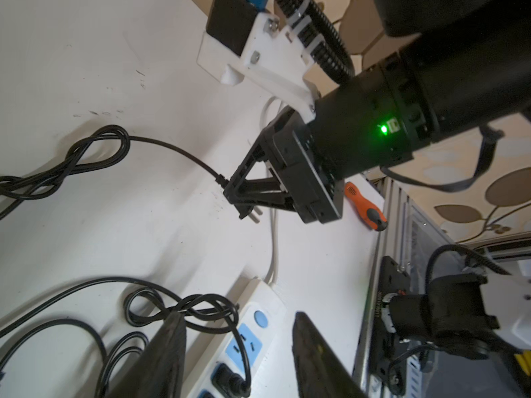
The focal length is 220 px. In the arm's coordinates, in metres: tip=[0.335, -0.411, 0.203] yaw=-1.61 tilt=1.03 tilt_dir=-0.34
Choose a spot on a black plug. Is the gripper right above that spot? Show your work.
Black plug: pixel (230, 383)
Spot straight below the gripper: (162, 324)
Gap right in the image ≈ 0.059 m
Gap up in the image ≈ -0.045 m
Image right, in the arm's axes = (cos(yaw), sin(yaw)) = (cos(-1.61), sin(-1.61)) = (-0.039, -0.999)
Image up, in the arm's axes = (-sin(yaw), cos(yaw)) = (0.999, -0.039)
Move = gap right * image right + gap up * image up = 0.059 * (-0.039, -0.999) + (-0.045) * (0.999, -0.039) = (-0.047, -0.057) m
Goal = tip + move = (0.335, -0.411) + (-0.047, -0.057) = (0.288, -0.468) m
Distance to move = sqrt((-0.047)^2 + (-0.057)^2) = 0.074 m
Lined up (within 0.02 m)? 0.074 >= 0.02, so no
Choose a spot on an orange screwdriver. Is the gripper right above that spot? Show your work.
Orange screwdriver: pixel (368, 210)
Spot straight below the gripper: (162, 324)
Gap right in the image ≈ 0.348 m
Gap up in the image ≈ 0.180 m
Image right, in the arm's axes = (cos(yaw), sin(yaw)) = (cos(-1.61), sin(-1.61)) = (-0.039, -0.999)
Image up, in the arm's axes = (-sin(yaw), cos(yaw)) = (0.999, -0.039)
Move = gap right * image right + gap up * image up = 0.348 * (-0.039, -0.999) + 0.180 * (0.999, -0.039) = (0.166, -0.355) m
Goal = tip + move = (0.335, -0.411) + (0.166, -0.355) = (0.501, -0.766) m
Distance to move = sqrt(0.166^2 + (-0.355)^2) = 0.392 m
Lined up (within 0.02 m)? 0.392 >= 0.02, so no
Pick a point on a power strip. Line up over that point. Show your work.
Power strip: pixel (261, 313)
Spot straight below the gripper: (162, 324)
Gap right in the image ≈ 0.105 m
Gap up in the image ≈ 0.010 m
Image right, in the arm's axes = (cos(yaw), sin(yaw)) = (cos(-1.61), sin(-1.61)) = (-0.039, -0.999)
Image up, in the arm's axes = (-sin(yaw), cos(yaw)) = (0.999, -0.039)
Move = gap right * image right + gap up * image up = 0.105 * (-0.039, -0.999) + 0.010 * (0.999, -0.039) = (0.006, -0.105) m
Goal = tip + move = (0.335, -0.411) + (0.006, -0.105) = (0.341, -0.516) m
Distance to move = sqrt(0.006^2 + (-0.105)^2) = 0.105 m
Lined up before the move (within 0.02 m)? 0.105 >= 0.02, so no
